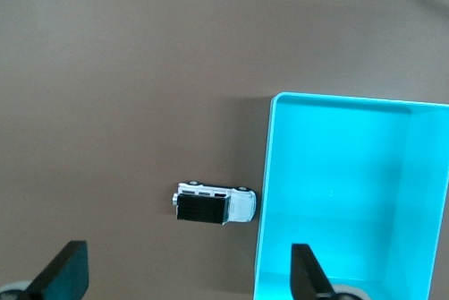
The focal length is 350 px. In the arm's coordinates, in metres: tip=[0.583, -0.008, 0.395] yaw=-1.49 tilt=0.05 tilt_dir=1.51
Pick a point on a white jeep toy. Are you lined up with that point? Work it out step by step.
White jeep toy: at (215, 206)
Going straight down, the gripper lands at: (218, 133)
Gap right in the picture ≈ -0.004 m
Gap up in the picture ≈ -0.105 m
Picture right, in the arm's axes = (cos(yaw), sin(yaw)) = (cos(-1.49), sin(-1.49)) = (0.081, -0.997)
Picture up, in the arm's axes = (-sin(yaw), cos(yaw)) = (0.997, 0.081)
Move = gap right × picture right + gap up × picture up = -0.004 × (0.081, -0.997) + (-0.105) × (0.997, 0.081) = (-0.105, -0.005) m
Target = tip + move = (0.583, -0.008) + (-0.105, -0.005) = (0.478, -0.013) m
Length of the move = √((-0.105)² + (-0.005)²) = 0.105 m
Lined up (within 0.02 m)? 0.105 ≥ 0.02, so no
